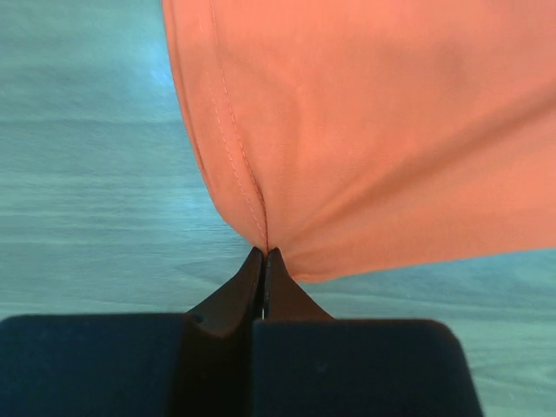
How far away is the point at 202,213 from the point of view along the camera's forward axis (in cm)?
17.6

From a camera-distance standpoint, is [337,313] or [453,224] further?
[337,313]

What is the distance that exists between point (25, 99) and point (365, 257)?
184 millimetres

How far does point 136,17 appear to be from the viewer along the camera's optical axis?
14.6 cm

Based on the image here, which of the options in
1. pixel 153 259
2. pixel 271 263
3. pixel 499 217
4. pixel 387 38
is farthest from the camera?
pixel 153 259

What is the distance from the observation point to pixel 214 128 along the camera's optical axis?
6.18 inches

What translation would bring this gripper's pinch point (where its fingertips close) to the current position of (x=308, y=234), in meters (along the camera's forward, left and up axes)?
(0.019, -0.020, 0.008)

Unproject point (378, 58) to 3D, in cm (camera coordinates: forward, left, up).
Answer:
(14.6, -4.2, 6.7)

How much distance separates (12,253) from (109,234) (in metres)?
0.06

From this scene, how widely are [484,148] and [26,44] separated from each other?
0.21 m

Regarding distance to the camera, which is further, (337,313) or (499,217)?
(337,313)

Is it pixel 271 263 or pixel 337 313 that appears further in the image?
pixel 337 313

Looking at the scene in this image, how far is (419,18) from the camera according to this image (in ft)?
0.46

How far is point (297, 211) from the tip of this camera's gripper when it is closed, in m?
0.03

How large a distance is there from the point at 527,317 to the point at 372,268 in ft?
0.30

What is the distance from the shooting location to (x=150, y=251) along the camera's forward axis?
18.6cm

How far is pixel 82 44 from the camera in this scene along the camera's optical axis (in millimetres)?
151

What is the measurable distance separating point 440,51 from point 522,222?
92 mm

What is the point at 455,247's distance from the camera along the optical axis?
0.17m

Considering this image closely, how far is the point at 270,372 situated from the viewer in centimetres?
3.0

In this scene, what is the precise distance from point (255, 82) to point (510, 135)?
0.12m

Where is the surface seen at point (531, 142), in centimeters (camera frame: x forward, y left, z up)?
(15.2, -11.4, 3.2)

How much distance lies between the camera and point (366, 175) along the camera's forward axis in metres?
0.16

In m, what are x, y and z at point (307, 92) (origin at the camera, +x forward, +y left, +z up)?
(0.153, -0.012, 0.054)

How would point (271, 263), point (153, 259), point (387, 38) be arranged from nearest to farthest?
point (271, 263)
point (387, 38)
point (153, 259)

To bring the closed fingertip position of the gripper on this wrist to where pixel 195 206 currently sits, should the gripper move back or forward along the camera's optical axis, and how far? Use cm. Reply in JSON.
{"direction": "forward", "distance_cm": 2.5}

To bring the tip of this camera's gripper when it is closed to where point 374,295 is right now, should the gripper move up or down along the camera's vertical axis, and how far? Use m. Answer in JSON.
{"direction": "down", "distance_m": 0.027}
